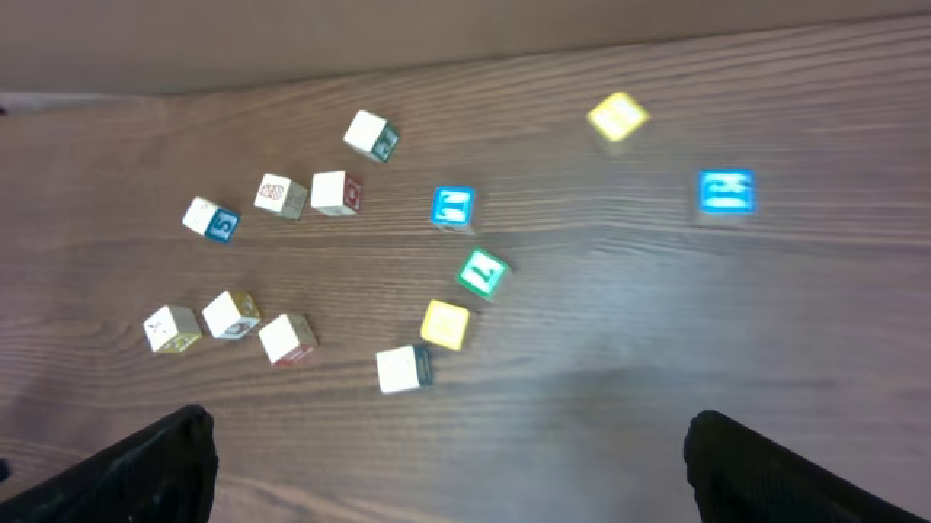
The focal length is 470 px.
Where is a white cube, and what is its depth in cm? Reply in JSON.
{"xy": [288, 340], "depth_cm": 37.9}
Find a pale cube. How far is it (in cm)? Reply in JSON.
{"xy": [172, 329], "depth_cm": 41.6}
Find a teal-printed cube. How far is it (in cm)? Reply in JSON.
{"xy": [483, 270], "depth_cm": 34.4}
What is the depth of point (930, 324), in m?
0.288
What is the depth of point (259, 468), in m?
0.395
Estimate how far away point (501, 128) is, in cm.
40.0
